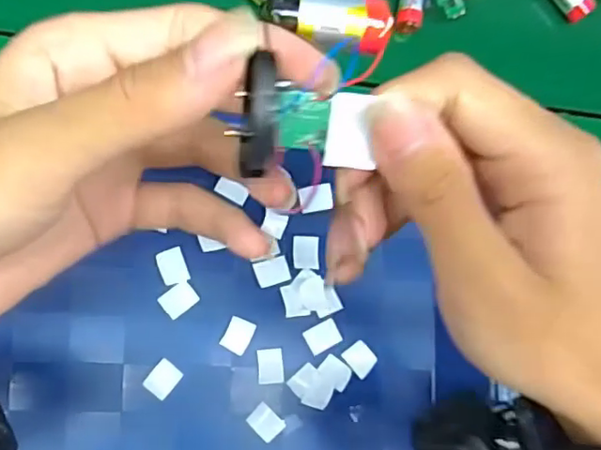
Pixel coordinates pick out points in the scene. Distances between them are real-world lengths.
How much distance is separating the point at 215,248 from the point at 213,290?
0.079 ft

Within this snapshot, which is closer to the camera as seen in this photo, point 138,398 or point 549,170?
point 549,170

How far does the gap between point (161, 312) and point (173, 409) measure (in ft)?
0.182

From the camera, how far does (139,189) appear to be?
0.206 m

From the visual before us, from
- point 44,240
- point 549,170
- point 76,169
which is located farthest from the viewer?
point 44,240

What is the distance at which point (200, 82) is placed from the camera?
136 mm

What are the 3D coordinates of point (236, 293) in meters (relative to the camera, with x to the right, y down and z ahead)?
(-0.039, 0.041, 0.335)

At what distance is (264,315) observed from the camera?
33.7 cm

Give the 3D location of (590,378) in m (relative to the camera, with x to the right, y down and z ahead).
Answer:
(0.089, 0.049, 0.190)

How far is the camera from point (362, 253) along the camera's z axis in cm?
19.2

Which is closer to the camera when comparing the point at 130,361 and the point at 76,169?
the point at 76,169

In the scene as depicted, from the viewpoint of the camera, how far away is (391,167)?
0.174 meters

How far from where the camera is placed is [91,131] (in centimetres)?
13.7

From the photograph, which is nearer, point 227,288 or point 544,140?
point 544,140

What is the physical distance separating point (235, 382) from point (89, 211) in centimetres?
16.2

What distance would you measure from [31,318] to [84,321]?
2.9 centimetres

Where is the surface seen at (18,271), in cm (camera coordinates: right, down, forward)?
(-9.6, 1.5, 18.4)

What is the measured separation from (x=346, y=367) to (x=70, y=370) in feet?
0.528

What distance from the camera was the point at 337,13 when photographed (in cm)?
17.7

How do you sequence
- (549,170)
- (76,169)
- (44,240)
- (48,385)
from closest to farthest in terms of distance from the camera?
(76,169) < (549,170) < (44,240) < (48,385)

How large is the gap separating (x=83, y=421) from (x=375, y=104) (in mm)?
242

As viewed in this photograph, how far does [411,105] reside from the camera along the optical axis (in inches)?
6.56

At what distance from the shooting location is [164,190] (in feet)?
0.675
